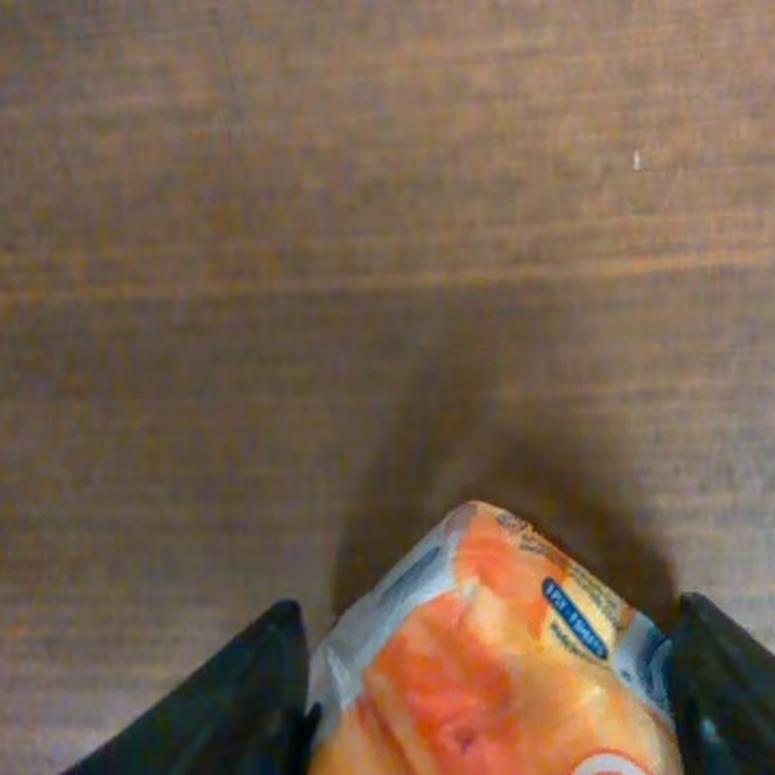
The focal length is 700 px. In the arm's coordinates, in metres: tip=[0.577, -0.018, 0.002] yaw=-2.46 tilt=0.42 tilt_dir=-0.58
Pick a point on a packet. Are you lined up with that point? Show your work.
Packet: pixel (489, 664)
Where the gripper would land: (488, 635)
Offset right in the picture ≈ 0.002 m
Offset up in the picture ≈ 0.005 m (measured in the arm's xy plane; from this camera angle, the point appears below the landing spot)
Picture right, in the arm's axes = (cos(yaw), sin(yaw)) = (cos(-2.46), sin(-2.46)) = (-0.777, -0.630)
Picture up, in the arm's axes = (-sin(yaw), cos(yaw)) = (0.630, -0.777)
Move = offset right × picture right + offset up × picture up = 0.002 × (-0.777, -0.630) + 0.005 × (0.630, -0.777) = (0.002, -0.005) m
Target = tip + move = (0.577, -0.018) + (0.002, -0.005) = (0.579, -0.023) m
Distance to move = √(0.002² + (-0.005)²) = 0.005 m
Lined up (within 0.02 m)? 0.005 < 0.02, so yes
